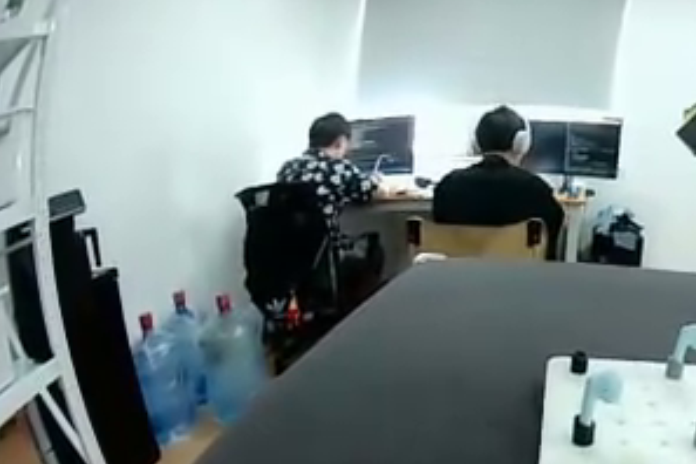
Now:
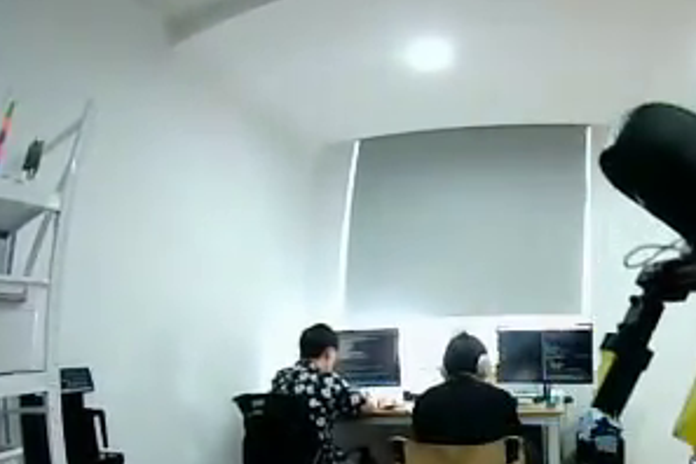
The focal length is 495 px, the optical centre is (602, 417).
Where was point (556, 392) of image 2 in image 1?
[577, 183]
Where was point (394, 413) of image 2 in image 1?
[407, 198]
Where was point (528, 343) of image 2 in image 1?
[551, 134]
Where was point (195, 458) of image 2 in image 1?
[194, 259]
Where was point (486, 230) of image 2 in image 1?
[514, 21]
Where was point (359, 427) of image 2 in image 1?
[369, 213]
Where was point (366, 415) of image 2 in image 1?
[377, 201]
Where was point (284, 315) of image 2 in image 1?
[291, 108]
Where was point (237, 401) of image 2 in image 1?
[240, 196]
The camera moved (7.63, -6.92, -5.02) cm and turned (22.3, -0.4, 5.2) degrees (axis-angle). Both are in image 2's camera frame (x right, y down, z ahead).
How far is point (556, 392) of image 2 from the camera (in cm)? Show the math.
Same point in image 1: (577, 183)
Lens distortion: too large to triangulate
Estimated depth ≈ 280.6 cm
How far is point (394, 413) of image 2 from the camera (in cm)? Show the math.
Same point in image 1: (407, 198)
Lens distortion: too large to triangulate
Estimated depth ≈ 220.8 cm
